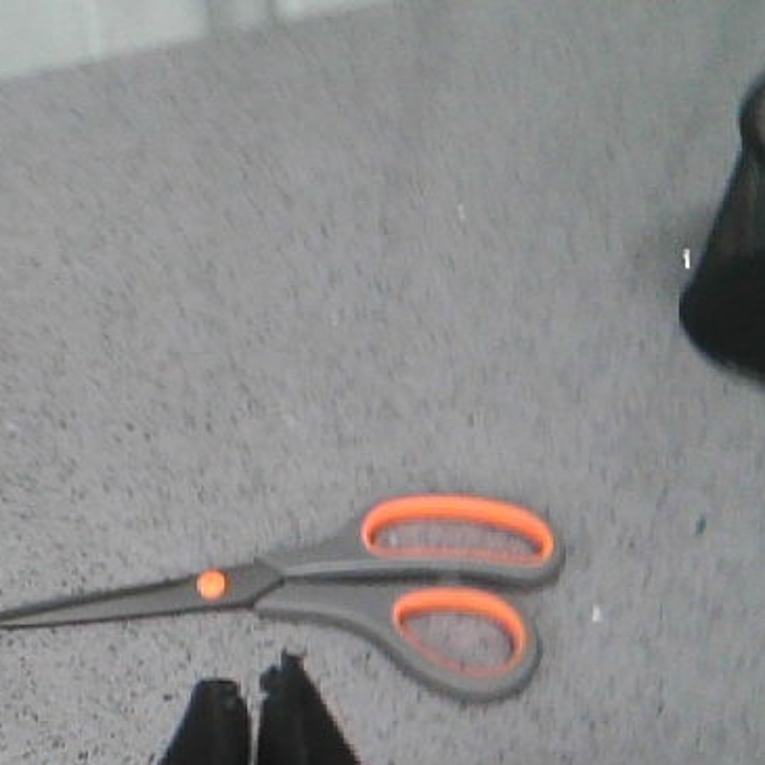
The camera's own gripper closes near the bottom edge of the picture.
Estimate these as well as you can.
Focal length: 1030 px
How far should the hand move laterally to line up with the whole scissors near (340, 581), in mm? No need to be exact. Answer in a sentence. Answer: Laterally, the whole scissors near (340, 581) lie away from the gripper tips by 34 mm to the right.
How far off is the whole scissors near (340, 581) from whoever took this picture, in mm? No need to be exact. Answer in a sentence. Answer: From the look of it, the whole scissors near (340, 581) are 365 mm from the camera.
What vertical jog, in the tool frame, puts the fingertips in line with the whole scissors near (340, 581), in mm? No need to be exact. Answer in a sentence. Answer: The gripper's vertical error to the whole scissors near (340, 581), expressed in its own frame, is 96 mm down.
